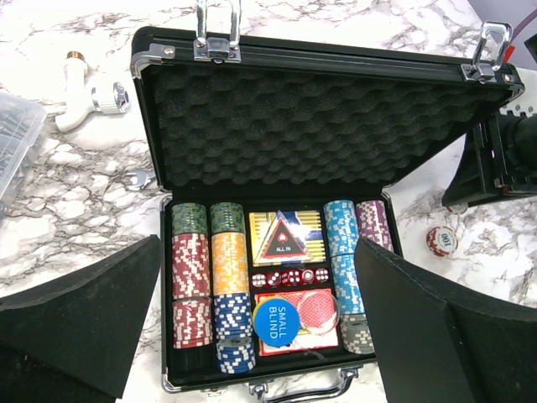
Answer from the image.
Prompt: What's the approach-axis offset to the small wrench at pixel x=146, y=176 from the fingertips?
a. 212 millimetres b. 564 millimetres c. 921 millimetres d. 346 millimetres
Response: a

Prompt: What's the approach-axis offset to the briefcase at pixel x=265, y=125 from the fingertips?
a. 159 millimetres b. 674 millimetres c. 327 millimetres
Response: a

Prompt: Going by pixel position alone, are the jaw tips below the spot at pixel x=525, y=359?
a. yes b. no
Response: b

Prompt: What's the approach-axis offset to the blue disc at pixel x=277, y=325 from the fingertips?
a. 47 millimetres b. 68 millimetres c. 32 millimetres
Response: a

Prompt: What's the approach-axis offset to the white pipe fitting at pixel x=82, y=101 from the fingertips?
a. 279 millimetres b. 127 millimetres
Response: a

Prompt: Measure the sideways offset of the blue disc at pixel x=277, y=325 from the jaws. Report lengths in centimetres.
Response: right by 1.3 centimetres

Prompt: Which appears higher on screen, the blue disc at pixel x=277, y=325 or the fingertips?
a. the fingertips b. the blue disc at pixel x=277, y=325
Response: a

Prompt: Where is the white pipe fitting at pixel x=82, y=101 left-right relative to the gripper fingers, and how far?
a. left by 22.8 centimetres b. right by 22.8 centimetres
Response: a

